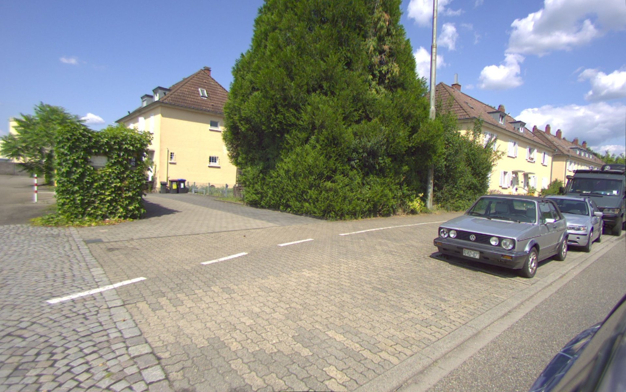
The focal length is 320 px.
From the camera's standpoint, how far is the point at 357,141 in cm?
1182

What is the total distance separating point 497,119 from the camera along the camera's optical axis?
29.5m

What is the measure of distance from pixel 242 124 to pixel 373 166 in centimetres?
565

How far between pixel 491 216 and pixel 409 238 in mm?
1991

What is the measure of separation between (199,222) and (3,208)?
20.1ft

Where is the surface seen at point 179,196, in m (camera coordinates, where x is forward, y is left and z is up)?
(20.22, 8.09, -0.26)

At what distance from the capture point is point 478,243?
19.0 ft

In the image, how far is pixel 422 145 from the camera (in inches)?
536

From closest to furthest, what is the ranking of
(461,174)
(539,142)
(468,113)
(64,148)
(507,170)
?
(64,148), (461,174), (468,113), (507,170), (539,142)

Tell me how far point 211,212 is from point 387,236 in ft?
22.2

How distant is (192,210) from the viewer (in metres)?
12.7

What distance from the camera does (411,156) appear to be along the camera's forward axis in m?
13.8

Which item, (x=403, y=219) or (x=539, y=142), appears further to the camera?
(x=539, y=142)

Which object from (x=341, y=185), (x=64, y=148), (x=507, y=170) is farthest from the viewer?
(x=507, y=170)

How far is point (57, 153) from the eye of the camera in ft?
27.7

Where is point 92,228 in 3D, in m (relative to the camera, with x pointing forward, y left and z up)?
(8.02, 5.35, -0.87)

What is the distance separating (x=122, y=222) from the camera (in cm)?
895

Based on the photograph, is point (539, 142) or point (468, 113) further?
point (539, 142)

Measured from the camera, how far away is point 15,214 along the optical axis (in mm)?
9134

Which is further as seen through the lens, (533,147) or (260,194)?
(533,147)

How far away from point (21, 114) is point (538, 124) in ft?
204

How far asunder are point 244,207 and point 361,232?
23.1 ft

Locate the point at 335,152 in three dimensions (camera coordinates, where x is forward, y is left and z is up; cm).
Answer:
(1167, -96, 140)
